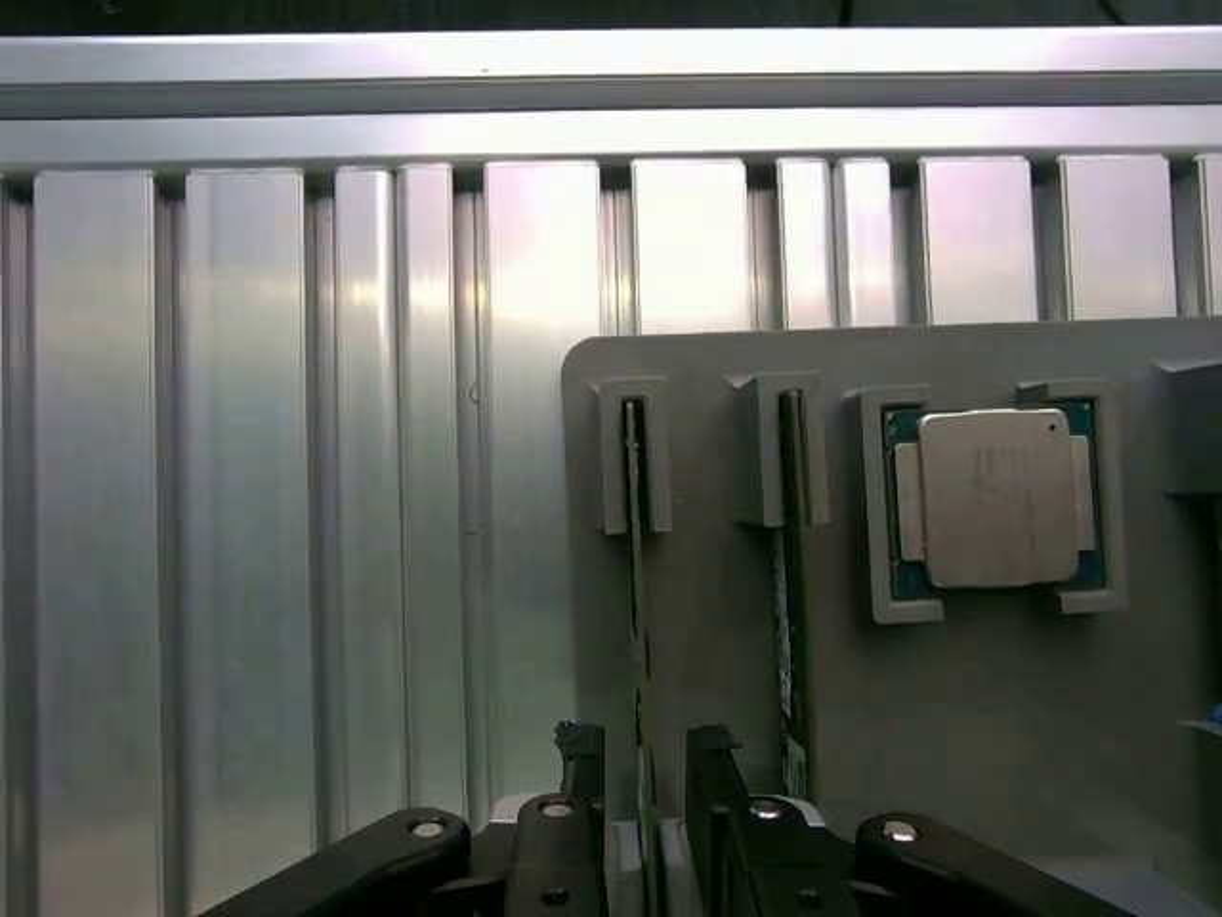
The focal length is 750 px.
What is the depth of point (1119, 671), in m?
0.195
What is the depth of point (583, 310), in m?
0.200
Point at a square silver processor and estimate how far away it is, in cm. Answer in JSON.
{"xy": [995, 505], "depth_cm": 18.1}
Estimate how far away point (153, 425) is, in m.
0.194
